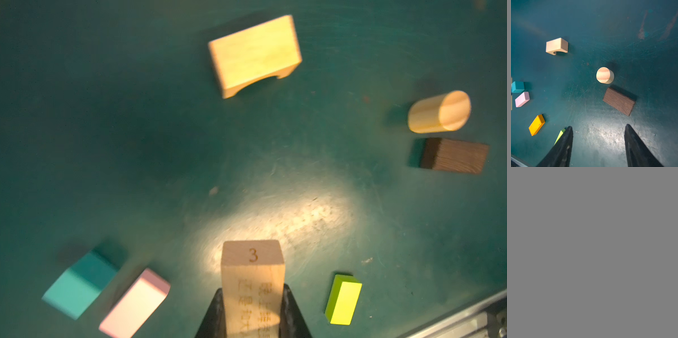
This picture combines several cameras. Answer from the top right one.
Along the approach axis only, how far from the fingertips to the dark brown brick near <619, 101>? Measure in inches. 3.3 in
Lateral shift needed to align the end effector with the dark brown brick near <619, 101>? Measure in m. right: 0.048 m
